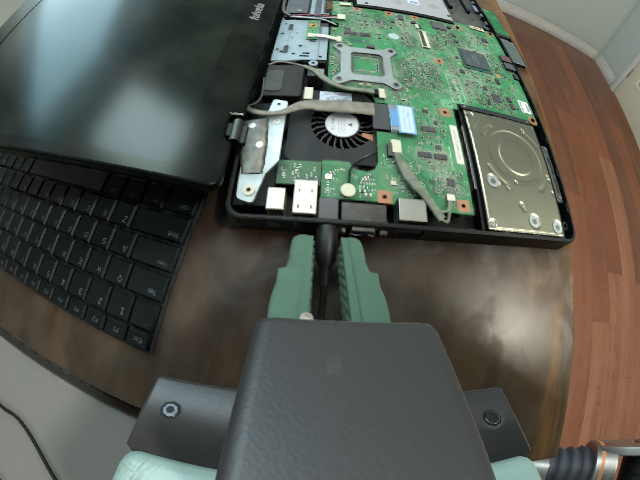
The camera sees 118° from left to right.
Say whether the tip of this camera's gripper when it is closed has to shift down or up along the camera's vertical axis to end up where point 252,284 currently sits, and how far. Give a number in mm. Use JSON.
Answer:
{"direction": "down", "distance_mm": 20}

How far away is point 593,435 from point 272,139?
1.549 metres

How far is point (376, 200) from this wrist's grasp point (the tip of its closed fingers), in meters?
0.042

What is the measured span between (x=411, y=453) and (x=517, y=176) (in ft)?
0.714

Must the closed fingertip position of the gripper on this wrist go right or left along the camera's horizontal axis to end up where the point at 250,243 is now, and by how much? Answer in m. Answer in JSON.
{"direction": "left", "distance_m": 0.045}

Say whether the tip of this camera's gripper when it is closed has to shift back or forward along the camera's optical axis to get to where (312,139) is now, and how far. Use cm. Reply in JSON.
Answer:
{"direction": "forward", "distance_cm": 2.4}

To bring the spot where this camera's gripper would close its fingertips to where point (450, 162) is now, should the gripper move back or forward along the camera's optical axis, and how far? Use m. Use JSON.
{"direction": "forward", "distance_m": 0.020}

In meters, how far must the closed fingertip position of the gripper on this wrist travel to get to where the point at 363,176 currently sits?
0.051

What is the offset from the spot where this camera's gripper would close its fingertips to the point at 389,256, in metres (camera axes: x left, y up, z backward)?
(-0.038, -0.004, -0.014)

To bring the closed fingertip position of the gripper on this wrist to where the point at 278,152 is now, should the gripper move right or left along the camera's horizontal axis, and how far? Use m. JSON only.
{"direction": "left", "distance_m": 0.028}

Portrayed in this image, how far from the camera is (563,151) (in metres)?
1.188

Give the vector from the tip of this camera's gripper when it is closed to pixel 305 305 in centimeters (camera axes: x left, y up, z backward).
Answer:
(0.8, -1.7, 6.2)

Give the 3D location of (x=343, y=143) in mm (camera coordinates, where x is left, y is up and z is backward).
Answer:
(-16, 65, -201)

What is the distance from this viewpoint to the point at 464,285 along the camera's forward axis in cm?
17.7

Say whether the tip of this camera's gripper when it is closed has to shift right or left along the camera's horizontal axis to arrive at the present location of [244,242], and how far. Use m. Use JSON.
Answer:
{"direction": "left", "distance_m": 0.049}

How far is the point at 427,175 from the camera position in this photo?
0.184 metres

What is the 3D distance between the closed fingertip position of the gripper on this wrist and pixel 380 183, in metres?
0.052

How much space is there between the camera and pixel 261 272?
6.94 inches

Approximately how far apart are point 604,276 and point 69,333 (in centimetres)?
166.3

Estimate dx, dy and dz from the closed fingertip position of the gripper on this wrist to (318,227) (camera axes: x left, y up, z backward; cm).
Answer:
(0.4, 1.2, -0.3)
